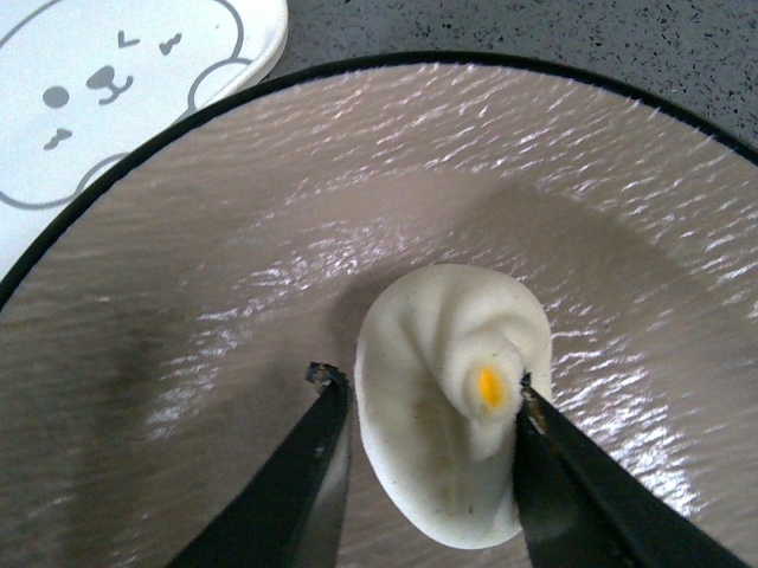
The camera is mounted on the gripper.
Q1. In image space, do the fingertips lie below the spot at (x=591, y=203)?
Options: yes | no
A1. yes

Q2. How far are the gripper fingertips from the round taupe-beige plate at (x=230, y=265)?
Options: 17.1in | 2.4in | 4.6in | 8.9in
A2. 2.4in

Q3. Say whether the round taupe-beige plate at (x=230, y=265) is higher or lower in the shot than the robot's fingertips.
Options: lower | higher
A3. higher

